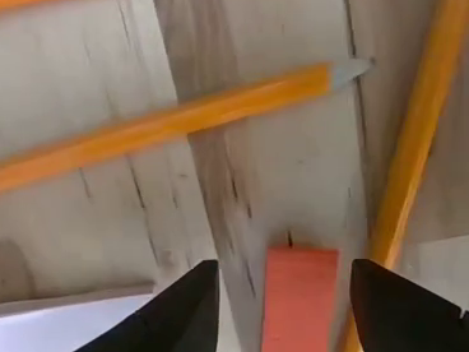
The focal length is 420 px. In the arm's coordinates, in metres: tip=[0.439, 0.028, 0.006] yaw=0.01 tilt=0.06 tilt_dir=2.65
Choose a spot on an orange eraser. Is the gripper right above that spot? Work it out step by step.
Orange eraser: at (302, 268)
Spot straight below the gripper: (291, 257)
Offset right in the picture ≈ 0.003 m
Offset up in the picture ≈ -0.004 m
Picture right, in the arm's axes = (cos(yaw), sin(yaw)) = (cos(0.01), sin(0.01)) = (1.000, 0.010)
Picture up, in the arm's axes = (-sin(yaw), cos(yaw)) = (-0.010, 1.000)
Move = offset right × picture right + offset up × picture up = 0.003 × (1.000, 0.010) + (-0.004) × (-0.010, 1.000) = (0.003, -0.004) m
Target = tip + move = (0.439, 0.028) + (0.003, -0.004) = (0.442, 0.024) m
Length of the move = √(0.003² + (-0.004)²) = 0.005 m
Lined up (within 0.02 m)? 0.005 < 0.02, so yes
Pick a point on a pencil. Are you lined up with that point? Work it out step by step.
Pencil: at (263, 96)
Spot straight below the gripper: (291, 257)
Offset right in the picture ≈ -0.009 m
Offset up in the picture ≈ 0.044 m
Picture right, in the arm's axes = (cos(yaw), sin(yaw)) = (cos(0.01), sin(0.01)) = (1.000, 0.010)
Picture up, in the arm's axes = (-sin(yaw), cos(yaw)) = (-0.010, 1.000)
Move = offset right × picture right + offset up × picture up = -0.009 × (1.000, 0.010) + 0.044 × (-0.010, 1.000) = (-0.009, 0.044) m
Target = tip + move = (0.439, 0.028) + (-0.009, 0.044) = (0.430, 0.072) m
Length of the move = √((-0.009)² + 0.044²) = 0.045 m
Lined up (within 0.02 m)? 0.045 ≥ 0.02, so no
